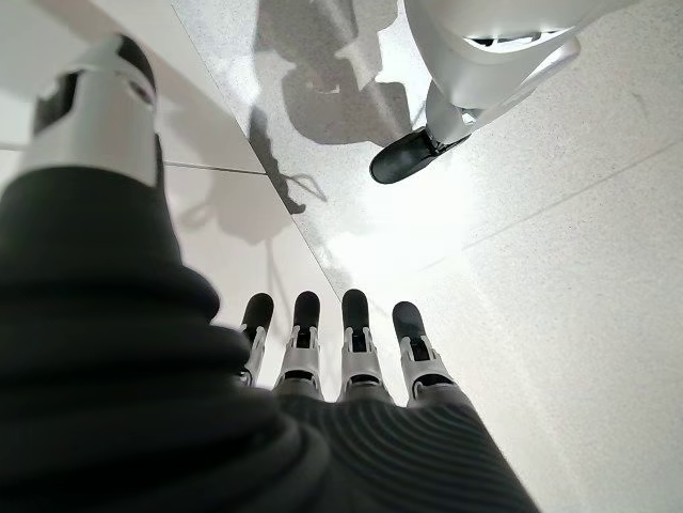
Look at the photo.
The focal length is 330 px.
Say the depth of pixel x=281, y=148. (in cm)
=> I'd estimate 63.8 cm.
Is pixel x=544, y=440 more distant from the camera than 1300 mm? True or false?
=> false
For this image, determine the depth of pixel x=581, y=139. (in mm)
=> 600 mm from the camera.
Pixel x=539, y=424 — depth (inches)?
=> I'd say 25.5 in.
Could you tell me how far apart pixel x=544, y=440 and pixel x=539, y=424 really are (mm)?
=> 32 mm
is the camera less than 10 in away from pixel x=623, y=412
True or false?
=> false
